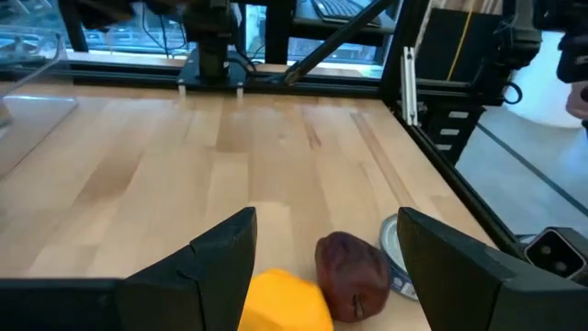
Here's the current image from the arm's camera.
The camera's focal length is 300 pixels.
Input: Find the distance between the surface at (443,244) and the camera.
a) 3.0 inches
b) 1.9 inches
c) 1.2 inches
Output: a
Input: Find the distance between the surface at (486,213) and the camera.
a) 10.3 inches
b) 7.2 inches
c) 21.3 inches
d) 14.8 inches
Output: d
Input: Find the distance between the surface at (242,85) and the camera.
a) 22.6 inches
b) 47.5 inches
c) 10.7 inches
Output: a
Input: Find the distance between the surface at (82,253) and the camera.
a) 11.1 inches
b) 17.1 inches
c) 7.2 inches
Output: a
